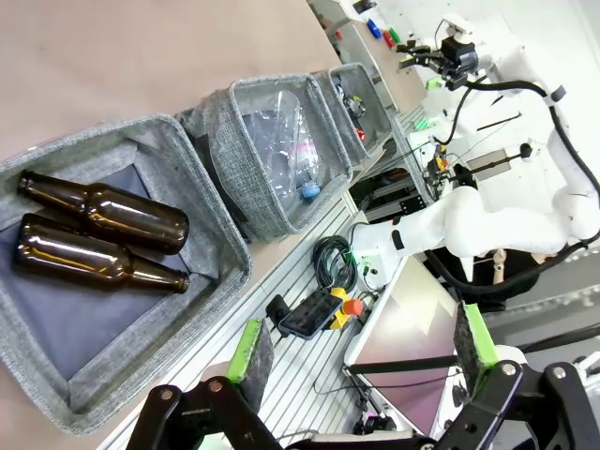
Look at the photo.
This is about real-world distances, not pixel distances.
The segment joining point (x=428, y=347) and point (x=529, y=336) has a length of 205.0 centimeters.
The segment joining point (x=203, y=301) and point (x=397, y=18) has a length of 342.1 centimeters.
The segment joining point (x=382, y=381) and point (x=277, y=405) has a length of 29.8 centimeters.
In the depth comparison of point (x=564, y=306) and point (x=277, y=405), the closer one is point (x=277, y=405).
The depth of point (x=203, y=301) is 38.9 centimeters.
Point (x=428, y=347) lies at roughly 108.1 centimeters from the camera.
